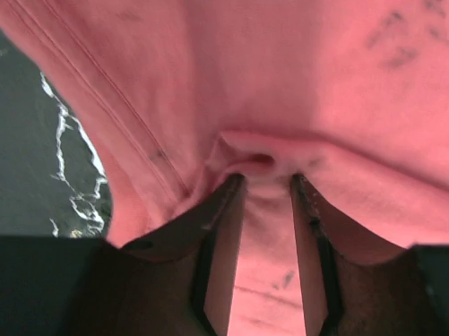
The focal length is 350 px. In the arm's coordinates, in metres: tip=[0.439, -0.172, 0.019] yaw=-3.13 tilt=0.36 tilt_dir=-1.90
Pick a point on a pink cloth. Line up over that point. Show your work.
Pink cloth: at (374, 59)
Spot straight below the gripper: (264, 182)
Gap right in the picture ≈ 0.039 m
Gap up in the picture ≈ 0.054 m
Picture right, in the arm's axes = (cos(yaw), sin(yaw)) = (cos(-3.13), sin(-3.13)) = (-1.000, -0.012)
Picture up, in the arm's axes = (-sin(yaw), cos(yaw)) = (0.012, -1.000)
Move = gap right × picture right + gap up × picture up = 0.039 × (-1.000, -0.012) + 0.054 × (0.012, -1.000) = (-0.038, -0.054) m
New position = tip + move = (0.439, -0.172) + (-0.038, -0.054) = (0.401, -0.226) m
Length of the move = √((-0.038)² + (-0.054)²) = 0.066 m
Already lined up (within 0.02 m)? 0.066 ≥ 0.02, so no
